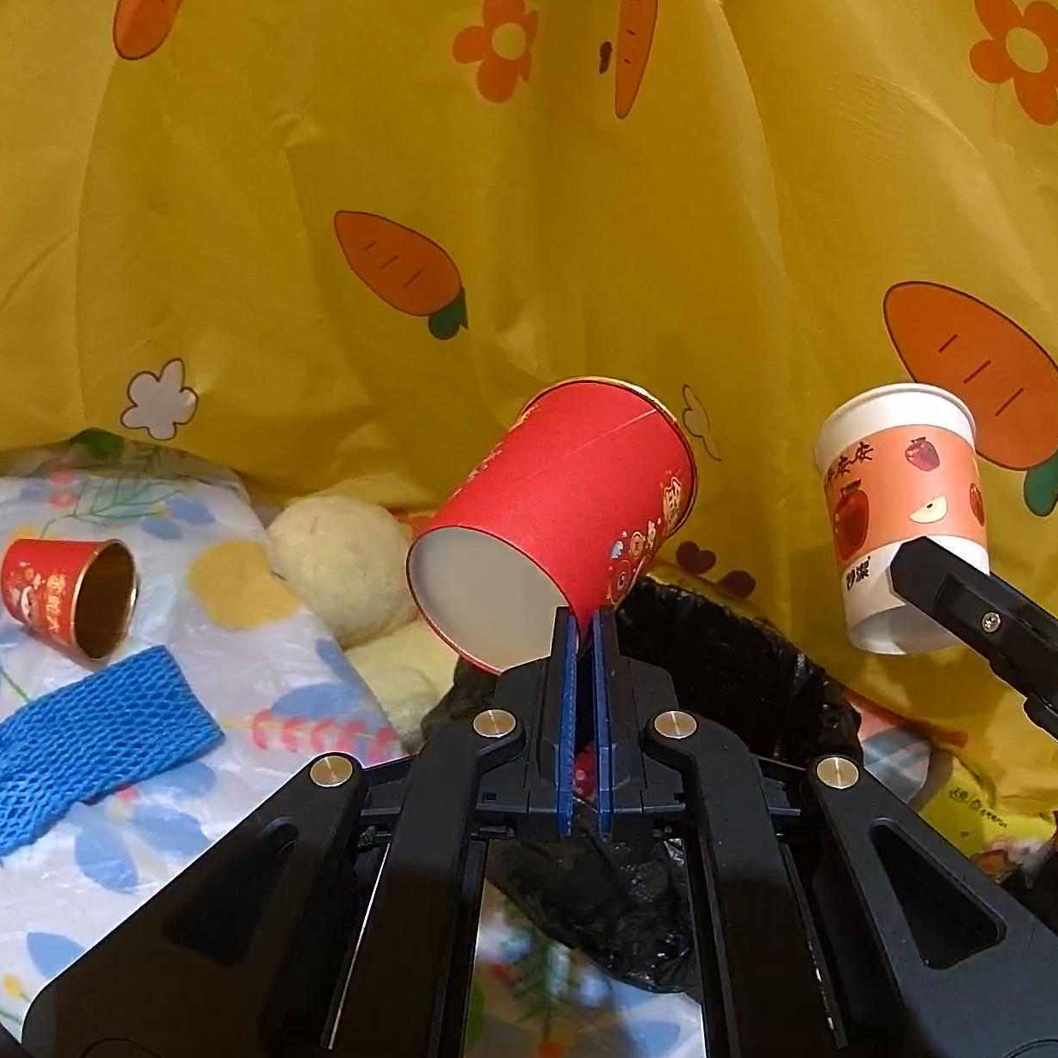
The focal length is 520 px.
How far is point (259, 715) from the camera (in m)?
0.226
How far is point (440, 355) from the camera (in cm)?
47.9
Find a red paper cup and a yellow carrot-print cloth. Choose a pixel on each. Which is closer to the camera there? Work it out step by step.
Red paper cup: pixel (559, 519), depth ~ 12.6 cm
Yellow carrot-print cloth: pixel (289, 218), depth ~ 34.5 cm
Comparison: 12.6 < 34.5
Answer: red paper cup
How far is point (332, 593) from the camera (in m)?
0.339
